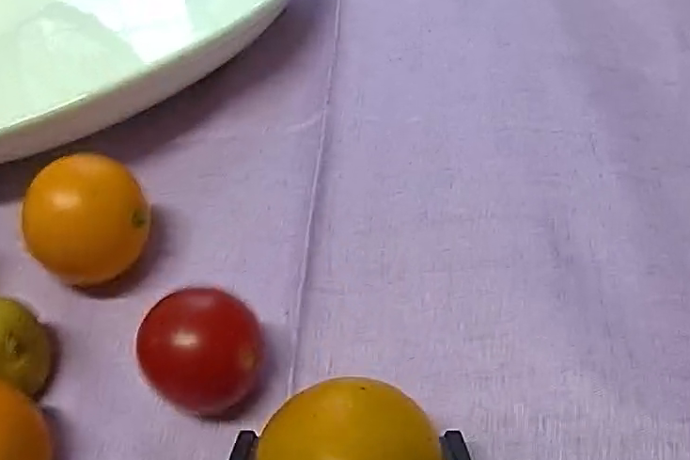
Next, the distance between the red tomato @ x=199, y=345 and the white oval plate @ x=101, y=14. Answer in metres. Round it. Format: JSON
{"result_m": 0.23}
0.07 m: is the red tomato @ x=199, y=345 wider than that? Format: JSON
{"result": false}
